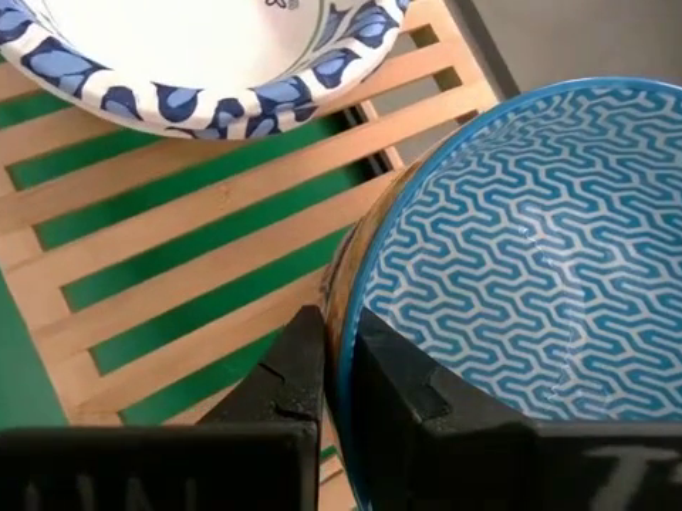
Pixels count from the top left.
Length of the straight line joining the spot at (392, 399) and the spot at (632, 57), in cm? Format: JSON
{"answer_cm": 223.1}
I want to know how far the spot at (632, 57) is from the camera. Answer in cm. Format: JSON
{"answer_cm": 185.2}
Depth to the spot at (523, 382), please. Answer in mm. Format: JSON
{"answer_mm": 145}
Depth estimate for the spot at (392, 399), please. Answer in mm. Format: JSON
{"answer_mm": 68}
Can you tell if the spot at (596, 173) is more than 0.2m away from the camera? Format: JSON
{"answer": false}
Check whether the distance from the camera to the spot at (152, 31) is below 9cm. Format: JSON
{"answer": false}
